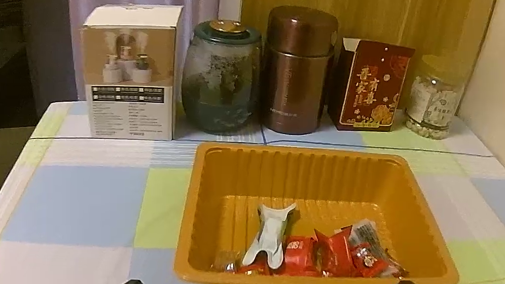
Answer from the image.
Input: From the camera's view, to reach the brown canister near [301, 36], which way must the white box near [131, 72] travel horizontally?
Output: right
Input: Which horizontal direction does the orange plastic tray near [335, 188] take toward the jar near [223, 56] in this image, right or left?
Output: left
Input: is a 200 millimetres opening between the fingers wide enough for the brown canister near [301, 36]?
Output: yes
